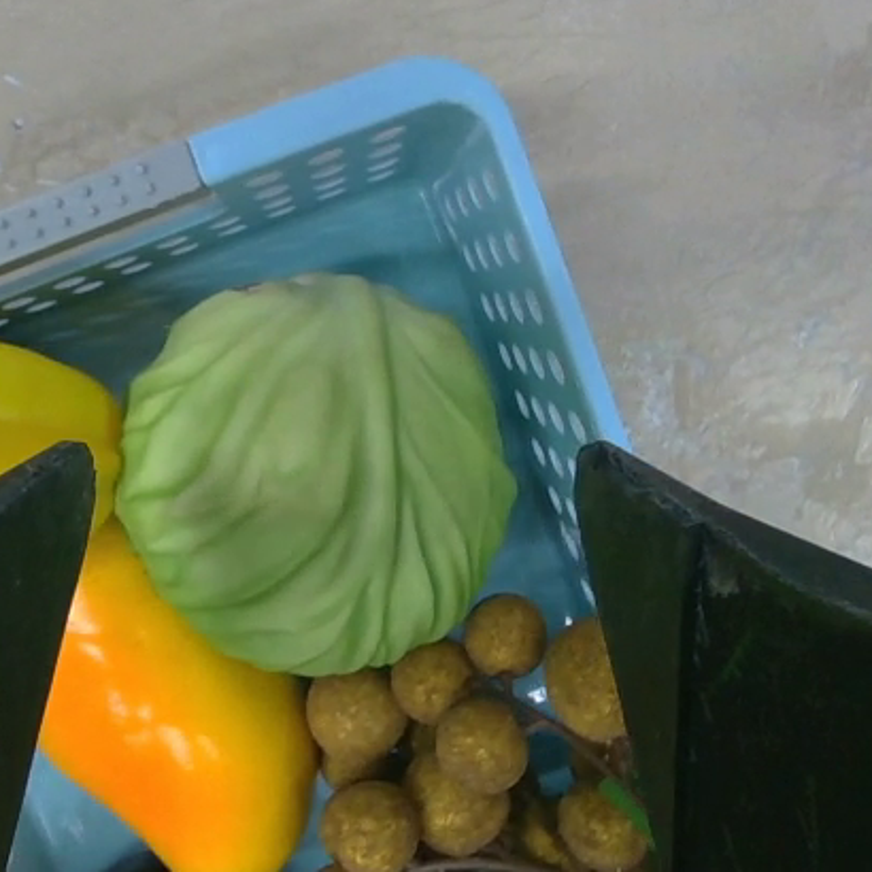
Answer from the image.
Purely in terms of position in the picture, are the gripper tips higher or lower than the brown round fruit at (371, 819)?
Higher
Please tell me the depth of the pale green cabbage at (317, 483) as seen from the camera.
6.6 inches
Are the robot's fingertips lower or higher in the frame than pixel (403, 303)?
Lower
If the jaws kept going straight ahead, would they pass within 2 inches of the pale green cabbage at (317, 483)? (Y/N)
Y
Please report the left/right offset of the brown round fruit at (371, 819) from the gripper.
Right: 0.3 inches
